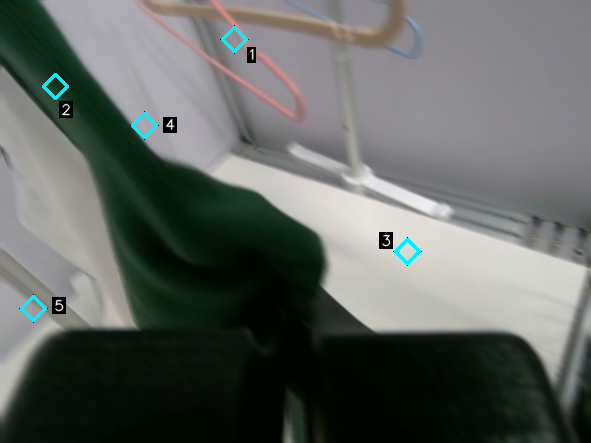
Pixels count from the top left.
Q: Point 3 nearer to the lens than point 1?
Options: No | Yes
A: Yes
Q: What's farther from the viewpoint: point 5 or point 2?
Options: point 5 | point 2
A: point 5
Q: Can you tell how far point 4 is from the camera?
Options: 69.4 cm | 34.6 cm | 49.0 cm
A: 69.4 cm
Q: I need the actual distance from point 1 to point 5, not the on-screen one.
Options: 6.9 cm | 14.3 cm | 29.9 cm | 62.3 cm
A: 62.3 cm
